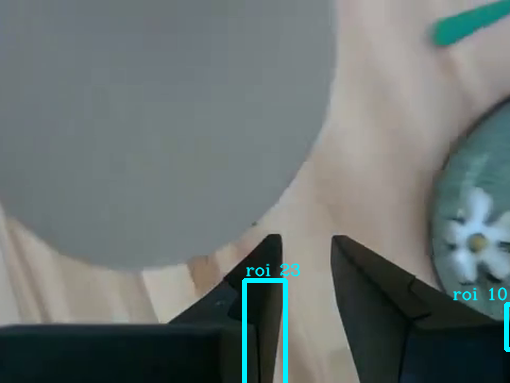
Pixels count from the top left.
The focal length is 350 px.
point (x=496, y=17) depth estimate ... 10 in
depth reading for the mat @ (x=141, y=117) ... 12 in
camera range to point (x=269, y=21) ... 11 in
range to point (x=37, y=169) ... 13 in
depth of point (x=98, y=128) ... 13 in
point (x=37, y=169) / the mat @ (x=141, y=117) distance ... 5 in
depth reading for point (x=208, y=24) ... 12 in
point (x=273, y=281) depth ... 3 in
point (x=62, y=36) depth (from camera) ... 13 in
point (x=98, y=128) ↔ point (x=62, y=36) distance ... 4 in
